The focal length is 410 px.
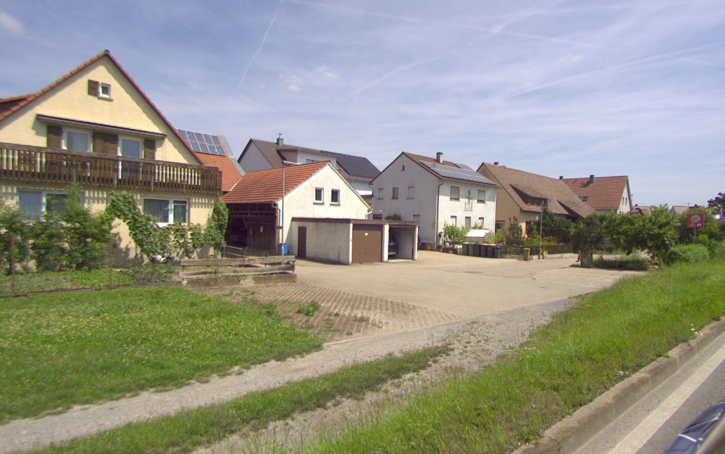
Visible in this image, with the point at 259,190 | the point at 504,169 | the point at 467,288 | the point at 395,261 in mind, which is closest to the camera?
the point at 467,288

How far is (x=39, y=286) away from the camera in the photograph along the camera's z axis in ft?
36.8

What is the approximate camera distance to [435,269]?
2227 centimetres

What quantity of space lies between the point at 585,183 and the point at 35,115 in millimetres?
84021

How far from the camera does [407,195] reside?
134ft

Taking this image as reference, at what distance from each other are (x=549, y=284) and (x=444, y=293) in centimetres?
585

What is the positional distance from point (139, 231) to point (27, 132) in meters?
5.98

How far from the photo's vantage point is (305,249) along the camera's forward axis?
86.5ft

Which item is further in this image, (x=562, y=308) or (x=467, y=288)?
(x=467, y=288)

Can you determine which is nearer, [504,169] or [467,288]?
[467,288]

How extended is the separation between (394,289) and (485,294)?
111 inches

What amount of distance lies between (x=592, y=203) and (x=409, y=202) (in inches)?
1964

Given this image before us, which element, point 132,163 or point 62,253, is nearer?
point 62,253

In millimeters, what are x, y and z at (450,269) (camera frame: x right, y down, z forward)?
(4734, 2201, 22071)

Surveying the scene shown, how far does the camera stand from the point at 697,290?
8.62m

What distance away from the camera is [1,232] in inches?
539

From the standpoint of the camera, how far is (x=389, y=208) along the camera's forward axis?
42709 millimetres

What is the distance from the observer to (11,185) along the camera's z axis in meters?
15.1

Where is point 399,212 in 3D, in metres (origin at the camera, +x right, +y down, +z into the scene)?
(3.73, -1.38, 41.64)

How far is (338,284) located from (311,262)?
1001cm

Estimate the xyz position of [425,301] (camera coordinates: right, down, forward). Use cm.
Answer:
(172, 195, 1114)

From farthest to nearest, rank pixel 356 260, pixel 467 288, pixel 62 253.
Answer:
pixel 356 260
pixel 62 253
pixel 467 288

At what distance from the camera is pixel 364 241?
24.2 metres
